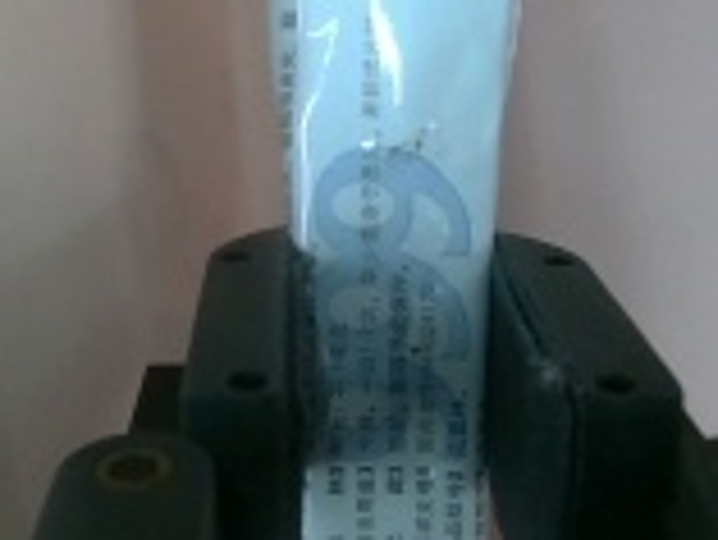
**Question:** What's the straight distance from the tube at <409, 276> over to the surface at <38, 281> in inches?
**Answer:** It's about 1.5 in.

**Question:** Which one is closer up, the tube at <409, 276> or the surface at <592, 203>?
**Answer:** The tube at <409, 276>.

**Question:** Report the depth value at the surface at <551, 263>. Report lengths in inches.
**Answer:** Approximately 4.1 in.

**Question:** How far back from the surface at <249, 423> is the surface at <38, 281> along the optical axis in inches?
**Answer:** Approximately 1.1 in.

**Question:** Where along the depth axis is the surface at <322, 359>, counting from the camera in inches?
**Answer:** Looks like 3.8 in.

